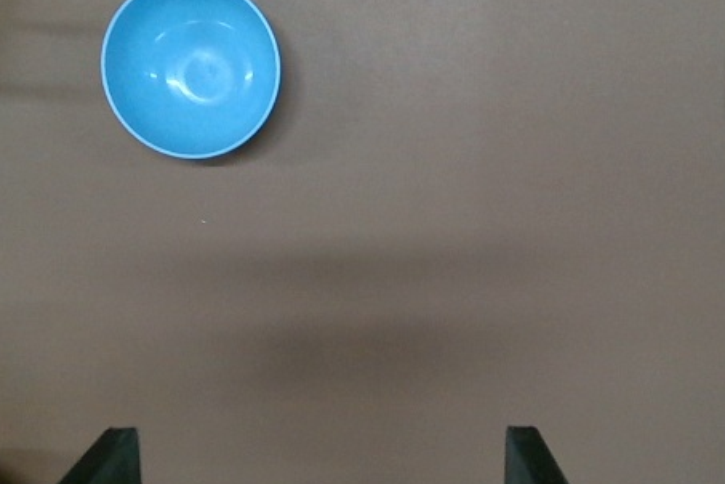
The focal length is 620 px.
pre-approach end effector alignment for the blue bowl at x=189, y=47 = Left by 0.130 m; up by 0.159 m.
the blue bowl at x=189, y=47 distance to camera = 0.497 m.
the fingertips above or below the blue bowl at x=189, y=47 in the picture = Below.
